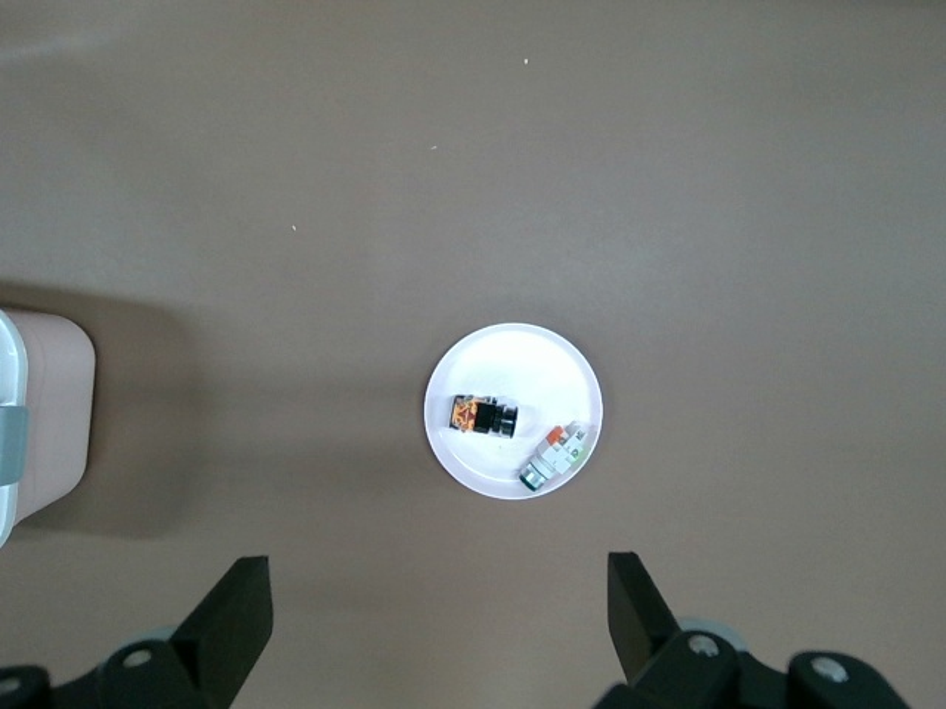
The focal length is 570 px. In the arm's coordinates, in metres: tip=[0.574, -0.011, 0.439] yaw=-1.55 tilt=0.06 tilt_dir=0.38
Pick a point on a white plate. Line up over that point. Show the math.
White plate: pixel (526, 365)
Going straight down, the gripper lands at: (471, 388)
Gap right in the image ≈ 0.059 m
Gap up in the image ≈ 0.024 m
Image right, in the arm's axes = (cos(yaw), sin(yaw)) = (cos(-1.55), sin(-1.55)) = (0.021, -1.000)
Image up, in the arm's axes = (-sin(yaw), cos(yaw)) = (1.000, 0.021)
Move = gap right · image right + gap up · image up = 0.059 · (0.021, -1.000) + 0.024 · (1.000, 0.021) = (0.025, -0.058) m
Target = tip + move = (0.574, -0.011) + (0.025, -0.058) = (0.599, -0.069) m
Distance to move = √(0.025² + (-0.058)²) = 0.063 m
Already lined up (within 0.02 m)? 0.063 ≥ 0.02, so no
